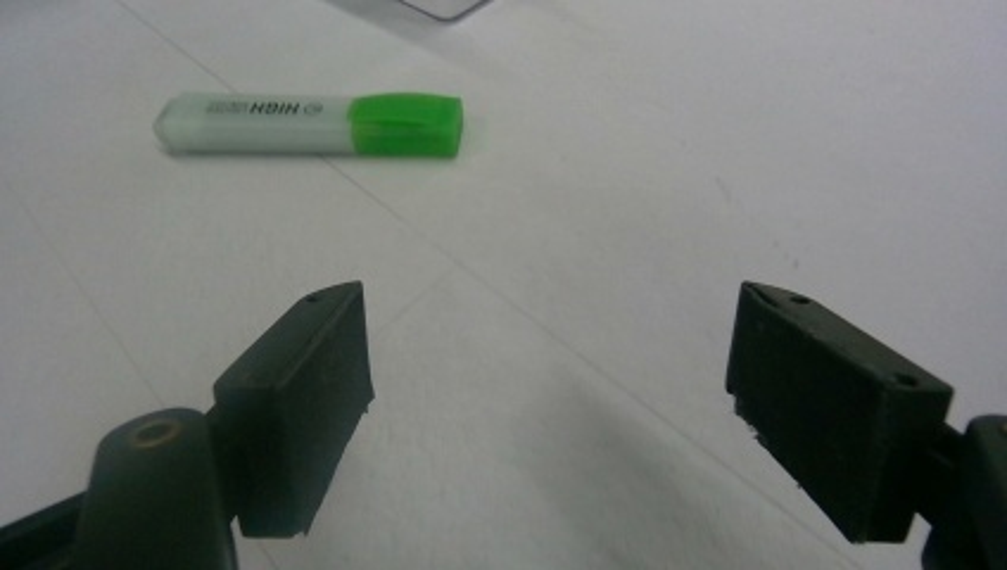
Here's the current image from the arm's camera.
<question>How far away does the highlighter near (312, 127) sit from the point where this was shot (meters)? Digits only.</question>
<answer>0.194</answer>
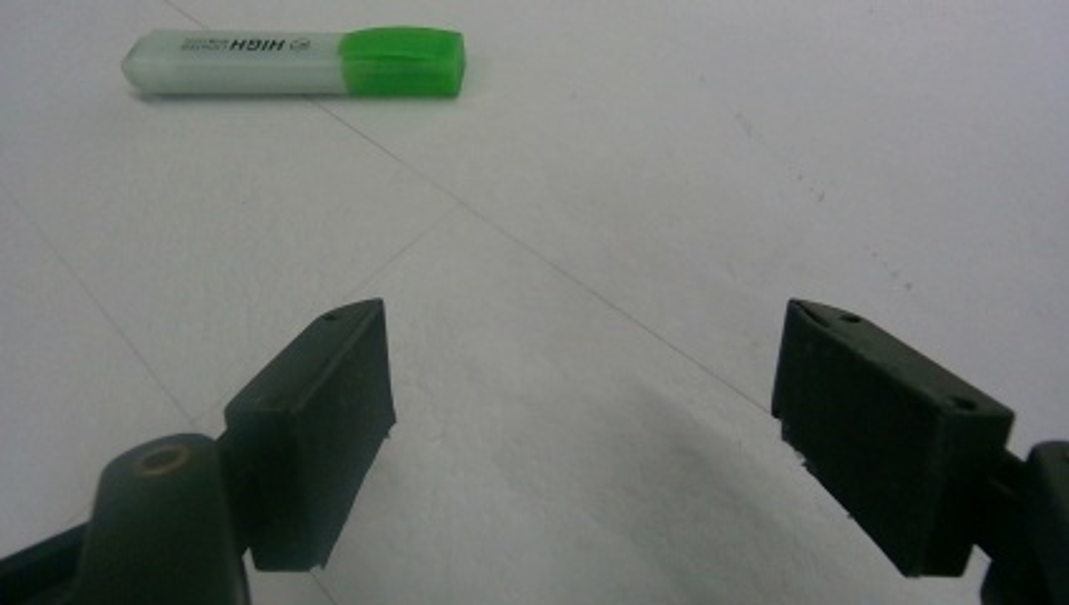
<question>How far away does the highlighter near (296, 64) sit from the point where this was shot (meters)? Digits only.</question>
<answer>0.188</answer>
